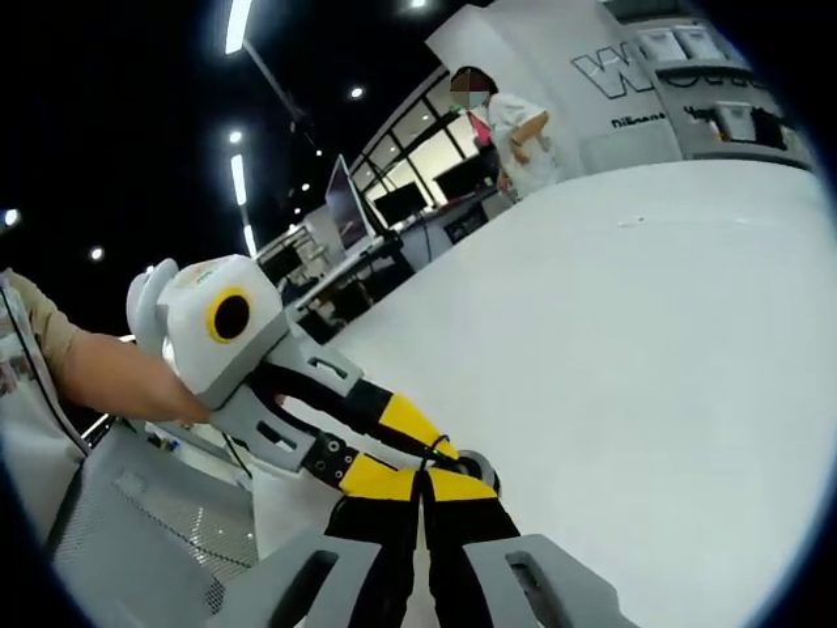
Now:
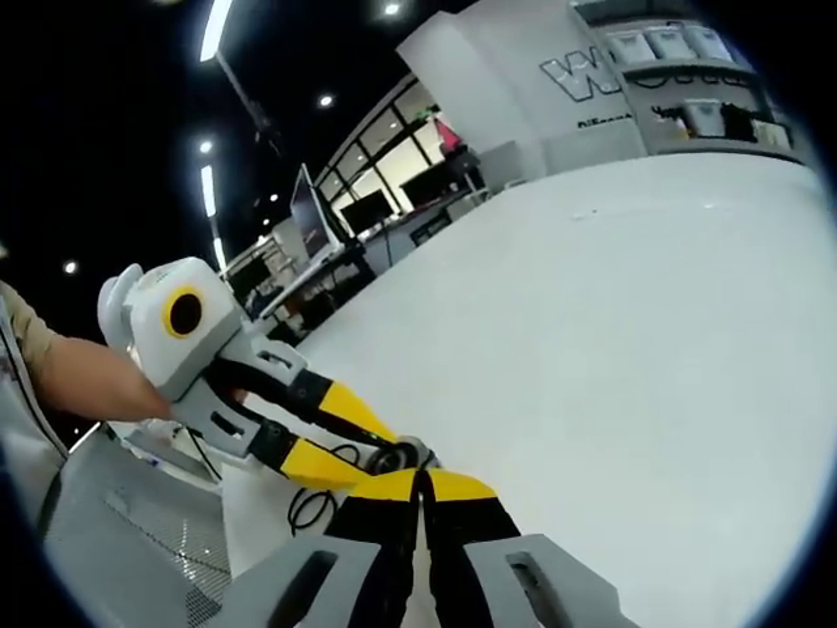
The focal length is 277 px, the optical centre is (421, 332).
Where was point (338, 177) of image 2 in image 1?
[370, 168]
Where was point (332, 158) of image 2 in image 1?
[365, 149]
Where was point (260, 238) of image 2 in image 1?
[292, 227]
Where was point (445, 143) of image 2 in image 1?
[479, 136]
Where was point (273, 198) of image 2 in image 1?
[305, 187]
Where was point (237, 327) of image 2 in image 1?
[284, 331]
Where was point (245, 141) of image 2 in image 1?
[277, 132]
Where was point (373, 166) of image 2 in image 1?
[406, 158]
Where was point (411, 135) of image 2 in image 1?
[444, 128]
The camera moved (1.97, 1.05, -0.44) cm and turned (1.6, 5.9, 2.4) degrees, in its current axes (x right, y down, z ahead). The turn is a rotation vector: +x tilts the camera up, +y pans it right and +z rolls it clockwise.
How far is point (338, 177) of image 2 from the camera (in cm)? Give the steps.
Match in image 1: (370, 168)
Lens distortion: too large to triangulate
Estimated depth ≈ 379.0 cm
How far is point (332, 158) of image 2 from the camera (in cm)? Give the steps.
Match in image 1: (365, 149)
Lens distortion: too large to triangulate
Estimated depth ≈ 341.0 cm
